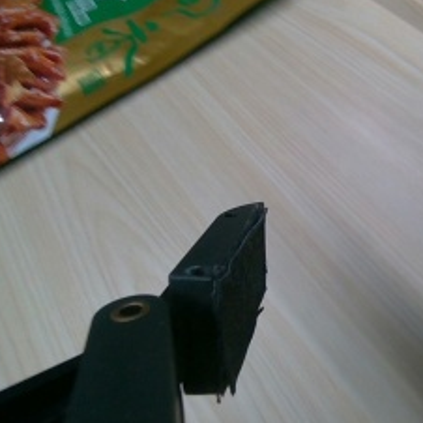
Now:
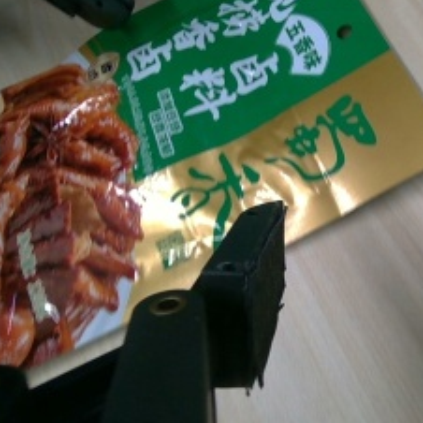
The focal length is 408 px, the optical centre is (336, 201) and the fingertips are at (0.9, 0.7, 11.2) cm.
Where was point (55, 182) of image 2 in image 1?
out of view
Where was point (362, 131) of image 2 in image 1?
out of view
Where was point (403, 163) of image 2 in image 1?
out of view
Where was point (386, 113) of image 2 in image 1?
out of view
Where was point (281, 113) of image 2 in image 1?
out of view
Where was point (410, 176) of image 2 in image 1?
out of view
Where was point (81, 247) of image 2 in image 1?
[13, 93]
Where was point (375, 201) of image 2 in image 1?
[240, 21]
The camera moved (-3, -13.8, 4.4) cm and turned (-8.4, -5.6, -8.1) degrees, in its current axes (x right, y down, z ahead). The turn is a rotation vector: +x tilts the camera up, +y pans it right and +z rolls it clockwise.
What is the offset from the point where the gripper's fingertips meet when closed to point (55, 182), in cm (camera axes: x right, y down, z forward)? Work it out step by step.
In image 1: out of view, so can't triangulate
Depth ≈ 19.6 cm
Right of the camera = (x - centre x) · depth / focal length = (55 - 336) · 19.6 / 408 = -13.5 cm
Down from the camera = (y - centre y) · depth / focal length = (182 - 201) · 19.6 / 408 = -0.9 cm
Offset = (right, down, depth) - fingertips = (-13.5, -0.9, 19.6) - (0.9, 0.7, 11.2) = (-14.4, -1.6, 8.4) cm
Would closing now pinch that exact spot? no
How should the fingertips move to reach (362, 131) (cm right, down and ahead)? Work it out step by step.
In image 1: out of view, so can't triangulate
Depth ≈ 17.4 cm
Right of the camera = (x - centre x) · depth / focal length = (362 - 336) · 17.4 / 408 = 1.1 cm
Down from the camera = (y - centre y) · depth / focal length = (131 - 201) · 17.4 / 408 = -3.0 cm
Offset = (right, down, depth) - fingertips = (1.1, -3.0, 17.4) - (0.9, 0.7, 11.2) = (0.2, -3.7, 6.2) cm
Would closing now pinch that exact spot? no
